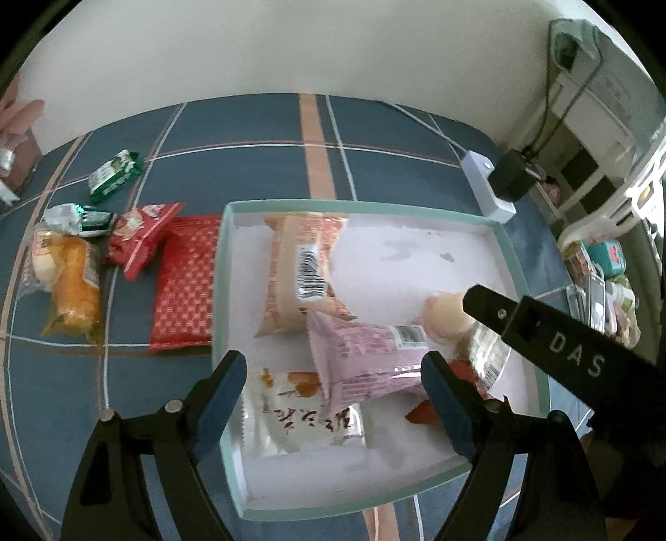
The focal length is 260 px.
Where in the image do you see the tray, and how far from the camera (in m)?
(502, 238), 0.248 m

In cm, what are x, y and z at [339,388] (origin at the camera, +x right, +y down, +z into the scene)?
(0.4, 5.8, 13.6)

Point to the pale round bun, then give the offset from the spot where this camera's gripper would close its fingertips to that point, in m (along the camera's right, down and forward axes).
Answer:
(448, 318), offset (0.093, -0.009, 0.058)

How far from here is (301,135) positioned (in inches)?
11.11

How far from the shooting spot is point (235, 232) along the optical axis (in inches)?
8.05

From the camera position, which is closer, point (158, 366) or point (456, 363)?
point (158, 366)

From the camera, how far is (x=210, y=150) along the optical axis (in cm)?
24.6

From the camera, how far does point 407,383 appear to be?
0.480 ft

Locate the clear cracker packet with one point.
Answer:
(485, 354)

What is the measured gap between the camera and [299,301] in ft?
0.499

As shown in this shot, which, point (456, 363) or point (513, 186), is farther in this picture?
point (513, 186)

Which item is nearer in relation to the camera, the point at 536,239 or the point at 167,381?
the point at 167,381

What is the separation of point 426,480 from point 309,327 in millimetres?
150

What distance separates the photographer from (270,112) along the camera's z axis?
11.63 inches

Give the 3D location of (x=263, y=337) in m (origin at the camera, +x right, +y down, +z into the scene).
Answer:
(-0.050, 0.037, 0.179)

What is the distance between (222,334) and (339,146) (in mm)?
254

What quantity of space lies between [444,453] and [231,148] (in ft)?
1.240

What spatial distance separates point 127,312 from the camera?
16.3 centimetres

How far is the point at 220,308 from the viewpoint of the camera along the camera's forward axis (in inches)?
6.34

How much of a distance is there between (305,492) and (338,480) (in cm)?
2.6
